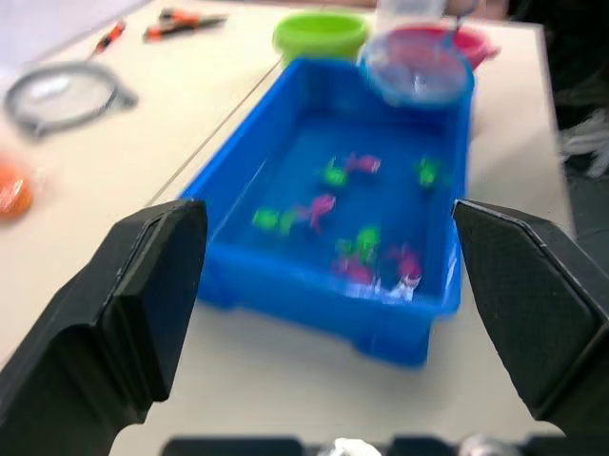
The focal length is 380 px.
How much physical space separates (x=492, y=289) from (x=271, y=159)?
319 mm

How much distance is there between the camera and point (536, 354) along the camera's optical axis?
6.8 centimetres

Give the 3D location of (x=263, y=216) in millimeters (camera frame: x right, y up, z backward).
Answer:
(-34, 11, -328)

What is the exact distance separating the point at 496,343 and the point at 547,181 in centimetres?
35.5

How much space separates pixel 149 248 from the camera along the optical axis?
65 millimetres

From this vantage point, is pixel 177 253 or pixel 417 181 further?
pixel 417 181

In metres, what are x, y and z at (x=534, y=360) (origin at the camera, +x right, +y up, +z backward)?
(0.043, -0.025, -0.068)

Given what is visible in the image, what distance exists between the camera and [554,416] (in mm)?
65

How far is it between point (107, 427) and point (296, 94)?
393 mm

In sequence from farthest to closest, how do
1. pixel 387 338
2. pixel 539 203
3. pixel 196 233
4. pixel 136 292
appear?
pixel 539 203, pixel 387 338, pixel 196 233, pixel 136 292

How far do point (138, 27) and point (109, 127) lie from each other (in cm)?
36.6

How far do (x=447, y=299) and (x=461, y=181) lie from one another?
0.310 ft

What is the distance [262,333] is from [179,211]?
0.211 metres

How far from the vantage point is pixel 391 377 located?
0.816 feet

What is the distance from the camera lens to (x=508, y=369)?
0.076m

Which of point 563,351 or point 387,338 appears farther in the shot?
point 387,338

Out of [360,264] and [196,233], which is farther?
[360,264]

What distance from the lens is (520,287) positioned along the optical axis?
0.072 meters

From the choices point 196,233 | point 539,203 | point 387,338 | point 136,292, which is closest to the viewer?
point 136,292

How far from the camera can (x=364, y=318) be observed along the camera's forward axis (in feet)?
0.756

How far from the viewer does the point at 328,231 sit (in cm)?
31.4

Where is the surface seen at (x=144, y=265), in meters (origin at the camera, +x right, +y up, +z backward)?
(-0.026, -0.006, -0.062)

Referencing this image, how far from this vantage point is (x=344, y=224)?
0.318 metres
